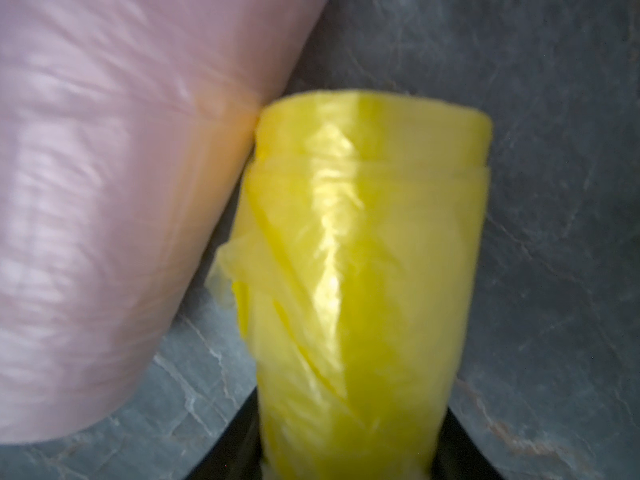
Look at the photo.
the spot at <521, 447> distance from viewpoint (cm)	10.5
distance from the spot at <521, 447> to the spot at <59, 411> (cm)	15.4
lens-to-spot at <493, 93> distance (cm)	7.4
which farther the spot at <59, 411> or the spot at <592, 461>	spot at <592, 461>
farther-by the spot at <423, 35> vs the spot at <179, 105> (cm)	2.6
